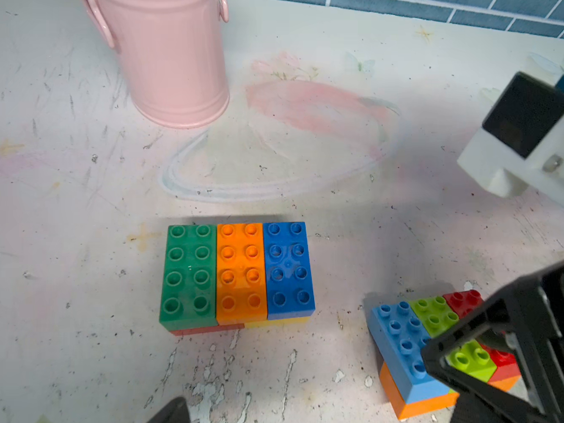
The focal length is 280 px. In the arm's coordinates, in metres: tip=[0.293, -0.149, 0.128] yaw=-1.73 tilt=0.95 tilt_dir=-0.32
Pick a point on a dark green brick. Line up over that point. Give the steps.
Dark green brick: at (188, 291)
Spot straight below the gripper: (282, 394)
Offset right in the image ≈ -0.068 m
Offset up in the image ≈ 0.056 m
Image right, in the arm's axes = (cos(yaw), sin(yaw)) = (cos(-1.73), sin(-1.73)) = (-0.159, -0.987)
Image up, in the arm's axes = (-sin(yaw), cos(yaw)) = (0.987, -0.159)
Move = offset right * image right + offset up * image up = -0.068 * (-0.159, -0.987) + 0.056 * (0.987, -0.159) = (0.066, 0.058) m
New position = tip + move = (0.293, -0.149) + (0.066, 0.058) = (0.359, -0.091) m
Distance to move = sqrt(0.066^2 + 0.058^2) = 0.088 m
Already lined up (within 0.02 m)? 0.088 >= 0.02, so no
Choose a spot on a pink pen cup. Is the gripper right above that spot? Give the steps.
Pink pen cup: at (157, 17)
Spot straight below the gripper: (282, 394)
Offset right in the image ≈ -0.110 m
Offset up in the image ≈ 0.221 m
Image right, in the arm's axes = (cos(yaw), sin(yaw)) = (cos(-1.73), sin(-1.73)) = (-0.159, -0.987)
Image up, in the arm's axes = (-sin(yaw), cos(yaw)) = (0.987, -0.159)
Move = offset right * image right + offset up * image up = -0.110 * (-0.159, -0.987) + 0.221 * (0.987, -0.159) = (0.236, 0.073) m
New position = tip + move = (0.293, -0.149) + (0.236, 0.073) = (0.529, -0.076) m
Distance to move = sqrt(0.236^2 + 0.073^2) = 0.247 m
Lined up (within 0.02 m)? 0.247 >= 0.02, so no
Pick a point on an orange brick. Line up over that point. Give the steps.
Orange brick: at (241, 261)
Spot straight below the gripper: (282, 394)
Offset right in the image ≈ -0.037 m
Offset up in the image ≈ 0.077 m
Image right, in the arm's axes = (cos(yaw), sin(yaw)) = (cos(-1.73), sin(-1.73)) = (-0.159, -0.987)
Image up, in the arm's axes = (-sin(yaw), cos(yaw)) = (0.987, -0.159)
Move = offset right * image right + offset up * image up = -0.037 * (-0.159, -0.987) + 0.077 * (0.987, -0.159) = (0.082, 0.024) m
New position = tip + move = (0.293, -0.149) + (0.082, 0.024) = (0.375, -0.125) m
Distance to move = sqrt(0.082^2 + 0.024^2) = 0.085 m
Already lined up (within 0.02 m)? 0.085 >= 0.02, so no
